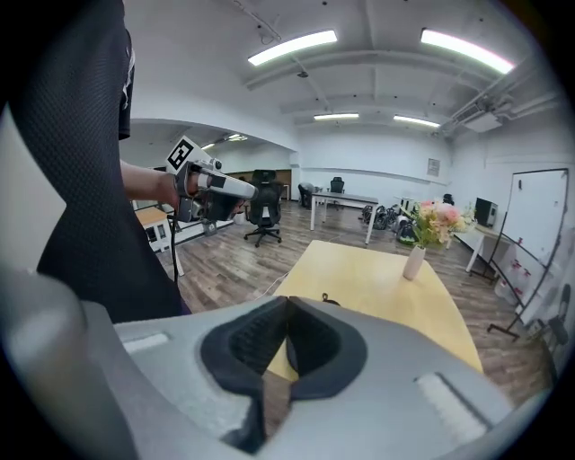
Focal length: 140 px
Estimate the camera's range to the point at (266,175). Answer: 1.74 m
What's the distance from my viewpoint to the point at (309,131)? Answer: 4.91 m
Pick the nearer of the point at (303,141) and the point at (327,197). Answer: The point at (327,197)
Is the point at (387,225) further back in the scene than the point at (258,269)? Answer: Yes
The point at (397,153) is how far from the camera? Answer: 3.60 m
